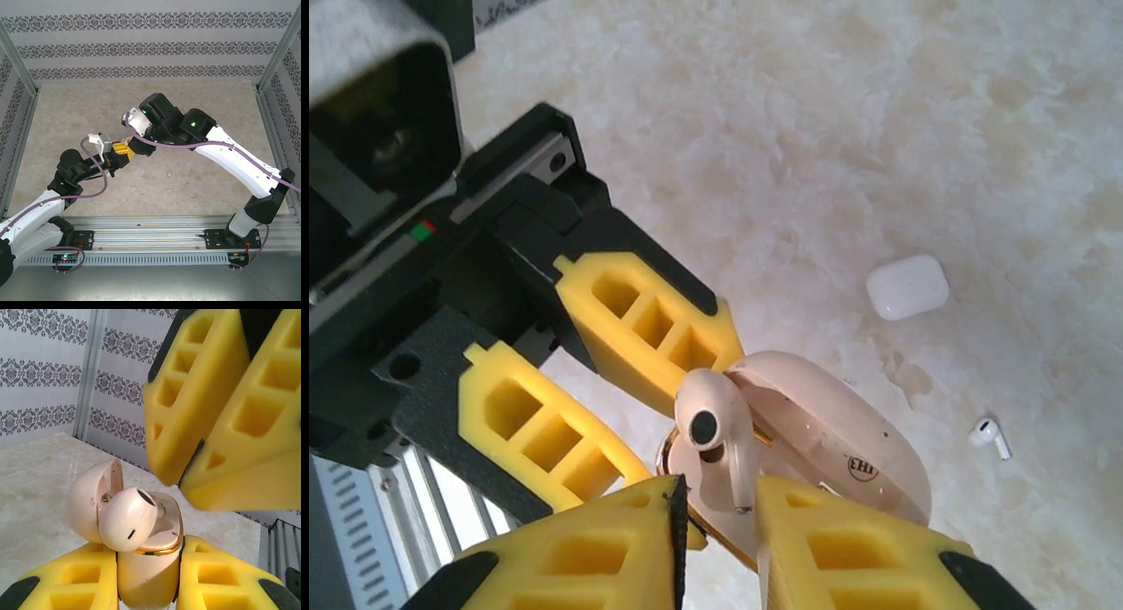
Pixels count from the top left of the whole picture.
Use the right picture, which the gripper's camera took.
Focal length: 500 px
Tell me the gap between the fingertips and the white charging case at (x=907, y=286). 13.1 in in a straight line.
